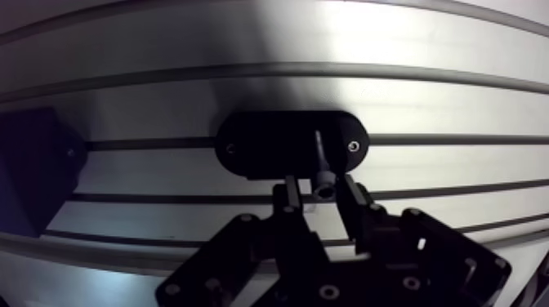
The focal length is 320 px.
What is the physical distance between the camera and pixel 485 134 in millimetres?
209

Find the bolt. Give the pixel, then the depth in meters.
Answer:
(321, 163), 0.179 meters

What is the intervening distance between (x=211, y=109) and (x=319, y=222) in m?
0.126

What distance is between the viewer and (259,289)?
277mm

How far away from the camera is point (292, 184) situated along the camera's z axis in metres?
0.164

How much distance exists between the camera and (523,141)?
0.699 feet

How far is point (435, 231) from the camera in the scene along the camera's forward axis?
4.52 inches

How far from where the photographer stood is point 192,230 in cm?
25.8

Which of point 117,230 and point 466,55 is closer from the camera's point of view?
point 466,55

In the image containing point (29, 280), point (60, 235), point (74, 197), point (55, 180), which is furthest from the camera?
point (29, 280)

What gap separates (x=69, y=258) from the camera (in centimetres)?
27.7

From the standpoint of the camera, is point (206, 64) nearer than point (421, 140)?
Yes

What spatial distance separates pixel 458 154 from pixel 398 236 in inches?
6.23

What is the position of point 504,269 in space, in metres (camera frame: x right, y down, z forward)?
(0.090, 0.042, 0.086)

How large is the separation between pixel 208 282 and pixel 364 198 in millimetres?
89

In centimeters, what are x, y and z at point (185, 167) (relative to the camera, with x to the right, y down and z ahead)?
(-5.7, 0.8, 22.8)

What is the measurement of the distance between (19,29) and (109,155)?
13.1 centimetres

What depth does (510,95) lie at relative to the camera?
19.1 centimetres
